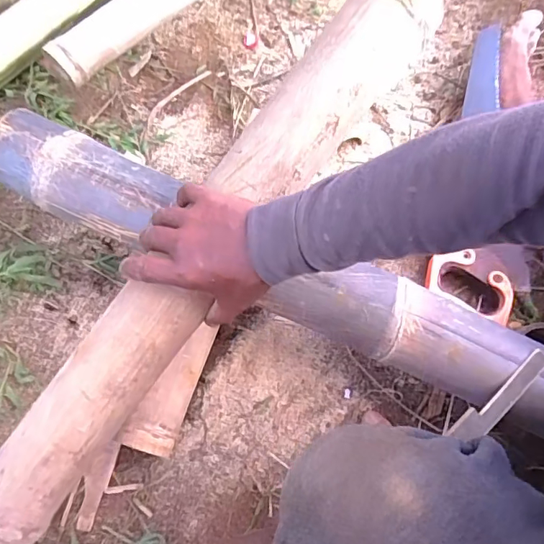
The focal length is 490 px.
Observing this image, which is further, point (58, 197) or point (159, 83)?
point (159, 83)

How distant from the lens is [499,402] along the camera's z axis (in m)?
0.51

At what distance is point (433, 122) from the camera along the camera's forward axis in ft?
2.66

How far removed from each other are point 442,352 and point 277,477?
0.838 ft

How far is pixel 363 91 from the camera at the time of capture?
485 mm

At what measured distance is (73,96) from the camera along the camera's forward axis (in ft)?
2.62

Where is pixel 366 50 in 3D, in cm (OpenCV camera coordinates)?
(8.9, -20.6, 47.1)

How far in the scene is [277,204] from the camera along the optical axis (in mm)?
405

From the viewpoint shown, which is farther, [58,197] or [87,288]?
[87,288]

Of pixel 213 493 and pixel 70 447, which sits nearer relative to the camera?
pixel 70 447

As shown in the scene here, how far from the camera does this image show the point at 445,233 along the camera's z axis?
34.0 centimetres

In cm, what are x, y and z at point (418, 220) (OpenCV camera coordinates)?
(10.1, -3.5, 33.8)

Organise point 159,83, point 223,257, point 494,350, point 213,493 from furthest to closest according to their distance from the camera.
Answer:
point 159,83, point 213,493, point 494,350, point 223,257

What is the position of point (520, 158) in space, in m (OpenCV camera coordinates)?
(0.149, -0.067, 0.296)

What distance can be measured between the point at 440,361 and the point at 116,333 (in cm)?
34.0

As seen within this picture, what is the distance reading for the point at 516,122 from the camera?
30.1 centimetres

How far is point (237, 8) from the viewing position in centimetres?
90.0

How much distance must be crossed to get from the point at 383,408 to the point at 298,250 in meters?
0.33

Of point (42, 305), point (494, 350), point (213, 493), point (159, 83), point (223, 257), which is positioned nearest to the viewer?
point (223, 257)

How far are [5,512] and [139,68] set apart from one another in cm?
67.3

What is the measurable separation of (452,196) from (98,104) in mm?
658

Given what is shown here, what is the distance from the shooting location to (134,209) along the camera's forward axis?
1.799ft

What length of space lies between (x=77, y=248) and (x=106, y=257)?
0.04 metres
